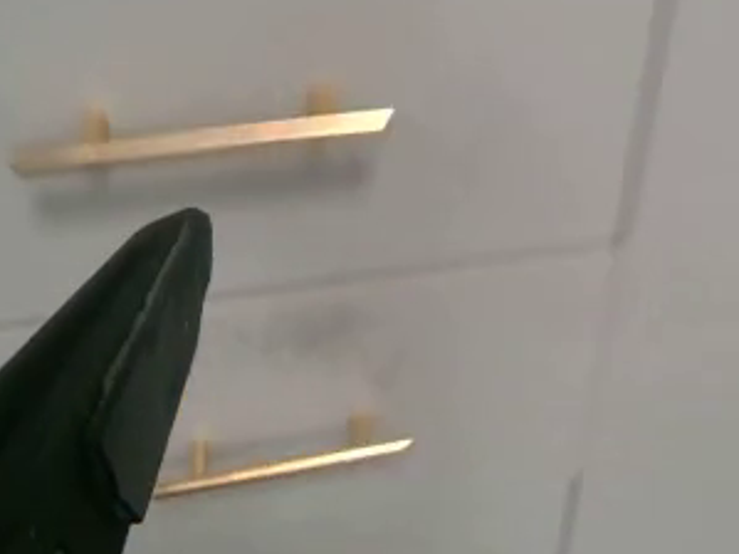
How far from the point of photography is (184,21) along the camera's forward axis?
28.8 centimetres

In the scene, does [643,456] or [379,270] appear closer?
[379,270]

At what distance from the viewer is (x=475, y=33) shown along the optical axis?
30.7 centimetres

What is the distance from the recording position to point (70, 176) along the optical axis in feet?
1.071

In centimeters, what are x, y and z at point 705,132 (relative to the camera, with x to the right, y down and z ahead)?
(15.7, -6.7, 35.8)

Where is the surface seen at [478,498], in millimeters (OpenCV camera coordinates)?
(73, 147, 533)

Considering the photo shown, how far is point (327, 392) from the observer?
0.437m

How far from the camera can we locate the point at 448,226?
1.227ft

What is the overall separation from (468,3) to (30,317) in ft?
0.765

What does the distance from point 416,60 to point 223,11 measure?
0.074 metres

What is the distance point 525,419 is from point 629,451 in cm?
9.6

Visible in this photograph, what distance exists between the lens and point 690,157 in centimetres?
36.7

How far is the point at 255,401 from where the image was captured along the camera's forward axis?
17.03 inches

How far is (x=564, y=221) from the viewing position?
1.257 feet

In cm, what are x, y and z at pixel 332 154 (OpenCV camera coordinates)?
(-1.5, -5.1, 33.7)

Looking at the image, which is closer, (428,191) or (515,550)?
(428,191)

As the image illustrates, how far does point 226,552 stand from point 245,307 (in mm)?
206

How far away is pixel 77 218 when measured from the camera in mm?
340

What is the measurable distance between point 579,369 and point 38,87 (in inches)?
12.41

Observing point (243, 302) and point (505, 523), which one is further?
point (505, 523)
